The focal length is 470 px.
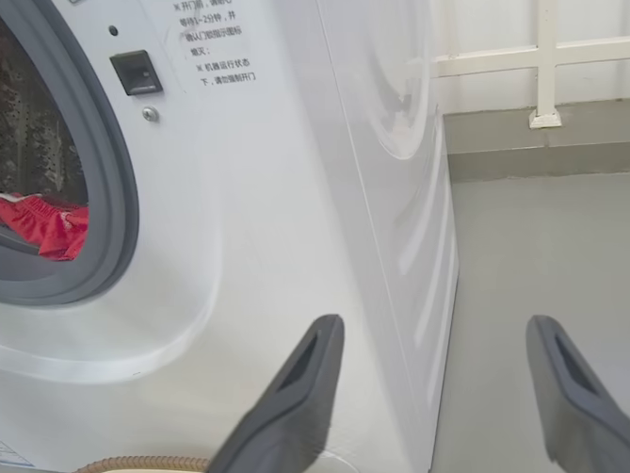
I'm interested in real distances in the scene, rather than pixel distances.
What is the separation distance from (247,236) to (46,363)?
300 mm

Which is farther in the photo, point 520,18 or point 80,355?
point 520,18

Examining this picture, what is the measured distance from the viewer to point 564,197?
0.830m

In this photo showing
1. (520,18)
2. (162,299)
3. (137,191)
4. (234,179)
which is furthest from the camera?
(520,18)

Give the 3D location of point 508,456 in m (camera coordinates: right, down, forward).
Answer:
(0.206, 0.240, 0.461)

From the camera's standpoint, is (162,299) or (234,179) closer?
(234,179)

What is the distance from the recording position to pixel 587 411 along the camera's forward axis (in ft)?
0.216

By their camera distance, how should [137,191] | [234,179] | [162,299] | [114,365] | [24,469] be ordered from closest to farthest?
[234,179] < [137,191] < [162,299] < [114,365] < [24,469]

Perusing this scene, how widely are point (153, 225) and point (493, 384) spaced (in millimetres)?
431

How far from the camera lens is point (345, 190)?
10.70 inches

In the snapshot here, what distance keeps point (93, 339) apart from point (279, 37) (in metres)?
0.337

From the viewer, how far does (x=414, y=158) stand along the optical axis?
434mm

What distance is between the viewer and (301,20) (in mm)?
227

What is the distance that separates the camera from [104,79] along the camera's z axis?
0.278 metres

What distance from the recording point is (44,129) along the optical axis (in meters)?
0.640

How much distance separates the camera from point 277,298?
31.0 cm

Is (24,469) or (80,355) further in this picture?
(24,469)

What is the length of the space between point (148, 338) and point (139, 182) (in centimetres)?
15.6

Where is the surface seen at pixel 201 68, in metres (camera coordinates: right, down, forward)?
(-0.051, -0.078, 0.233)

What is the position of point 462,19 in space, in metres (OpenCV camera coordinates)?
(0.294, -0.440, 0.906)

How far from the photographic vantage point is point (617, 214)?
2.428 feet

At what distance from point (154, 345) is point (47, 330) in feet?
0.362

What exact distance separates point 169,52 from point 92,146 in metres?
0.099
